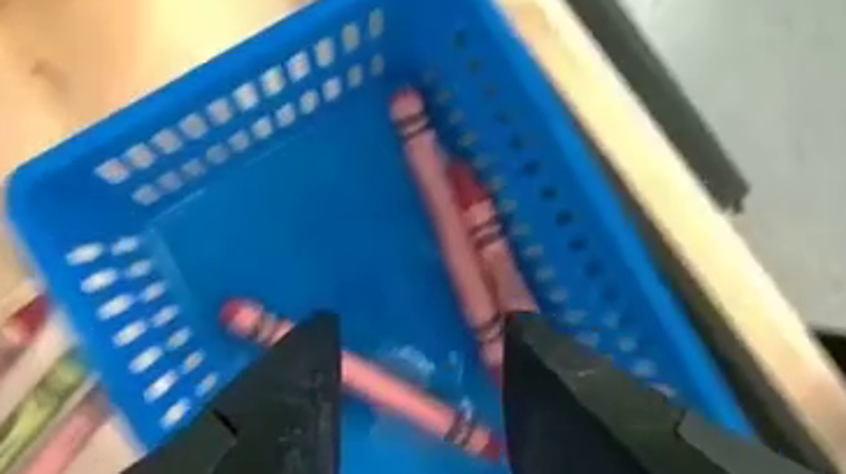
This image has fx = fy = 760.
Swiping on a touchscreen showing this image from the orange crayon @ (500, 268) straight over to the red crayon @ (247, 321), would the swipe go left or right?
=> left
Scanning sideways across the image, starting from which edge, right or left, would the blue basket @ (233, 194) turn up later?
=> right
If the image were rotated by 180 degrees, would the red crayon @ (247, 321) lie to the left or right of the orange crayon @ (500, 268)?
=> right
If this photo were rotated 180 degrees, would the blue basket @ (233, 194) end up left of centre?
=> no
